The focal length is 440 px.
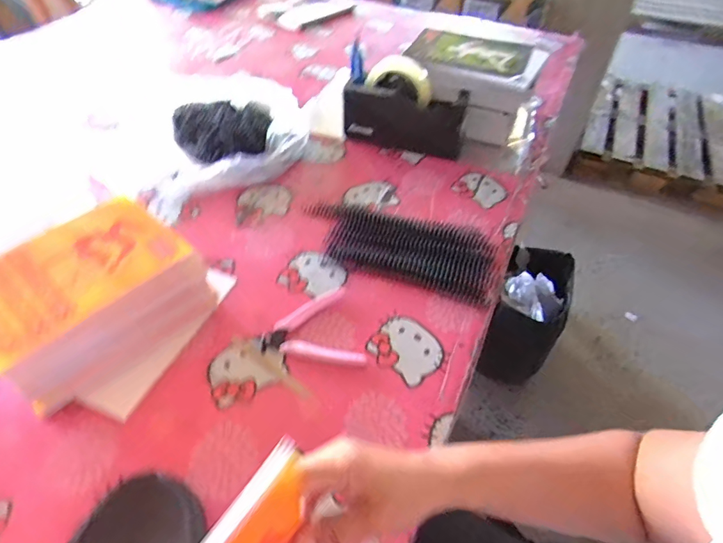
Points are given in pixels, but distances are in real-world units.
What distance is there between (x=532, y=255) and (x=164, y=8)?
128.0cm

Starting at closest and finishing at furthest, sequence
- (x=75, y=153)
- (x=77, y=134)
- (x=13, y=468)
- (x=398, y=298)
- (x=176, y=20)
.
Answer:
(x=13, y=468)
(x=398, y=298)
(x=75, y=153)
(x=77, y=134)
(x=176, y=20)

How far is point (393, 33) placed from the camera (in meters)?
1.144

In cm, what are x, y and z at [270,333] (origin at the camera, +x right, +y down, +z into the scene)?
(-10.2, 6.9, 49.2)

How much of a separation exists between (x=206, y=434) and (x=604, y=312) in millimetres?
1619

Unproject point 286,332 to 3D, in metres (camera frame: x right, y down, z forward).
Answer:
(-0.084, 0.069, 0.494)

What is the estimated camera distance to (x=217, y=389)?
1.484 ft

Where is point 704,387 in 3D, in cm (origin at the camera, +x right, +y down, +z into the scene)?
(104.2, 35.3, 133.8)

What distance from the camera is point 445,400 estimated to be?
1.481ft

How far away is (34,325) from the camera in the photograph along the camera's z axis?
16.04 inches

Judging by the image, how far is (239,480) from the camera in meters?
0.398

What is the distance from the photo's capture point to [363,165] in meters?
0.723

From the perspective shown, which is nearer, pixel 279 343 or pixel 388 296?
pixel 279 343

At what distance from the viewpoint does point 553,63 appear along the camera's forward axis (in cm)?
95.9

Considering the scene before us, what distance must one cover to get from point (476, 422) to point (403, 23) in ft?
3.797

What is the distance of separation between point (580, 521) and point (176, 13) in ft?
4.610

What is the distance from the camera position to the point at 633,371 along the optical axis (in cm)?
143.1

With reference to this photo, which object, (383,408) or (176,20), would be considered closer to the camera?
(383,408)

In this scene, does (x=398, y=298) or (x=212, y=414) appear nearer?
(x=212, y=414)

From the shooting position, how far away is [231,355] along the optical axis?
1.565ft

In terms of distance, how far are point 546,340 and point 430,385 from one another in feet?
2.673

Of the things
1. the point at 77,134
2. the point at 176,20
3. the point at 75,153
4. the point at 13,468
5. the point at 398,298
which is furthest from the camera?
the point at 176,20

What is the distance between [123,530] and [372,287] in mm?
339
